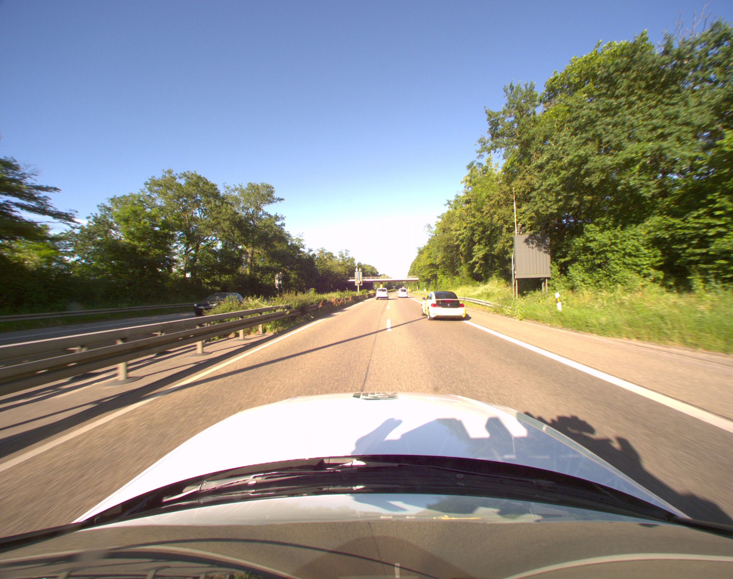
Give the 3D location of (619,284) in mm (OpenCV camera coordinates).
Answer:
(9357, -129, 10338)

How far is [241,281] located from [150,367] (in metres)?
37.5

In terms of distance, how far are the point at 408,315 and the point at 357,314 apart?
10.2 feet

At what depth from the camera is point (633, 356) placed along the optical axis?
6176 mm

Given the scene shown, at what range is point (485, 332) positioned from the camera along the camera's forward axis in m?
9.60

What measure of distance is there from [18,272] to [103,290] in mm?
4554

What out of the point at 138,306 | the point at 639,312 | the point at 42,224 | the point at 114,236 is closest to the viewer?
the point at 639,312

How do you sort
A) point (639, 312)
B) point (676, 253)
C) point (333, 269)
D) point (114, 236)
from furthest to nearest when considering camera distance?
point (333, 269), point (114, 236), point (676, 253), point (639, 312)

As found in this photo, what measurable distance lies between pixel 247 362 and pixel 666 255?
16167 millimetres

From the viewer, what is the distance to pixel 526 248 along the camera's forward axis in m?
17.4

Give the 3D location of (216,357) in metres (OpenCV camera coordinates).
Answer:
(-3.58, 1.58, 6.32)

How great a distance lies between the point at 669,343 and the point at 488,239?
2328 centimetres

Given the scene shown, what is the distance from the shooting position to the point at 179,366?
5.64 m

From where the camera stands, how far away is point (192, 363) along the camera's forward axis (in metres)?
5.72

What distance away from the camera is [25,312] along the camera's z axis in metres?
16.1

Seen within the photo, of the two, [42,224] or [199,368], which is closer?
[199,368]

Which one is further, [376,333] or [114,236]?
[114,236]

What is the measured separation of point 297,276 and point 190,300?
34.0 metres

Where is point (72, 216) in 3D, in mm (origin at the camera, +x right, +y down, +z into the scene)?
(-19129, -4497, 17542)

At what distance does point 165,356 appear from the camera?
706 centimetres

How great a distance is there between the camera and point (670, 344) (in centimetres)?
698

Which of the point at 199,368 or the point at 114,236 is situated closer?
the point at 199,368

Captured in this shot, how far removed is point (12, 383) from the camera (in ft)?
10.4
